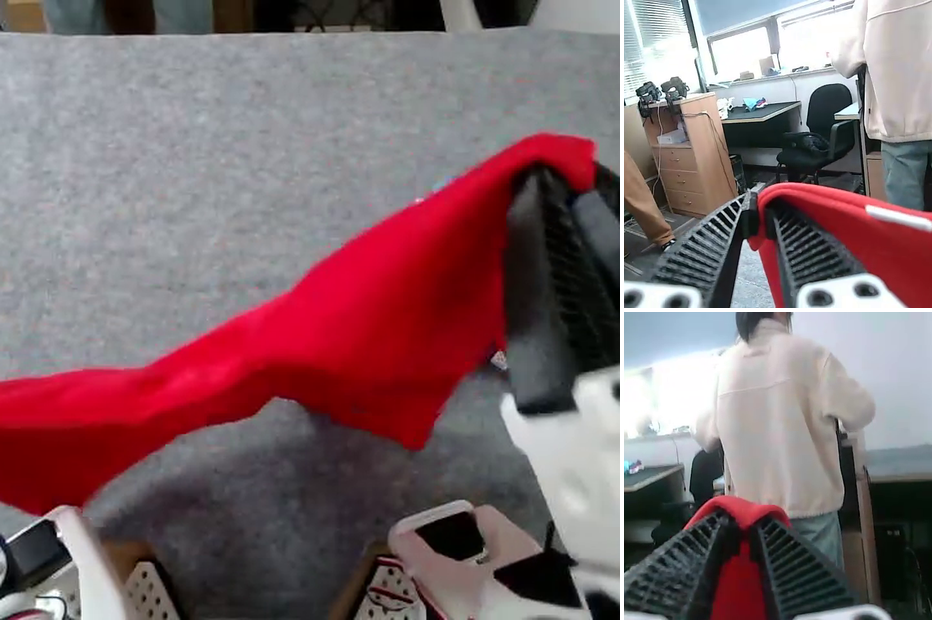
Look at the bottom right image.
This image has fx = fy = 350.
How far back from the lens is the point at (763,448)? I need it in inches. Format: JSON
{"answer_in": 42.0}

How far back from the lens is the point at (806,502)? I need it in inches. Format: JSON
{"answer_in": 42.5}

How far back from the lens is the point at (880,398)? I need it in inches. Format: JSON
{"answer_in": 68.4}

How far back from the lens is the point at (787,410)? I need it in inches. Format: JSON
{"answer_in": 39.9}

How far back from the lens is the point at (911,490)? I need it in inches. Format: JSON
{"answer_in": 64.2}

